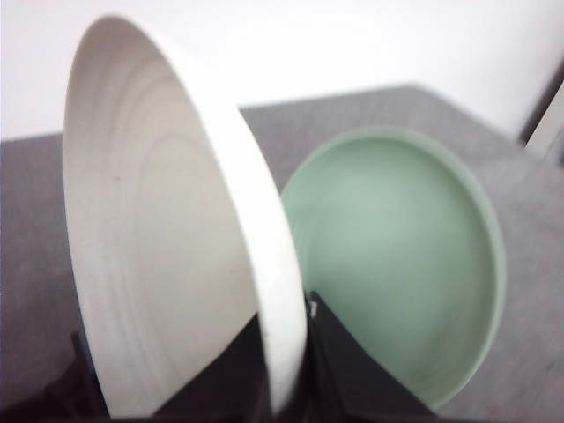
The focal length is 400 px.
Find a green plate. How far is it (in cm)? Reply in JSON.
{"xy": [397, 256], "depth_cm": 30.3}
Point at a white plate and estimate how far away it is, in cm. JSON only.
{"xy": [159, 248], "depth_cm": 19.9}
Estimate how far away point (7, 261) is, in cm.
37.5
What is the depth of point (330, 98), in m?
0.783
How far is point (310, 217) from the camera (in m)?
0.353
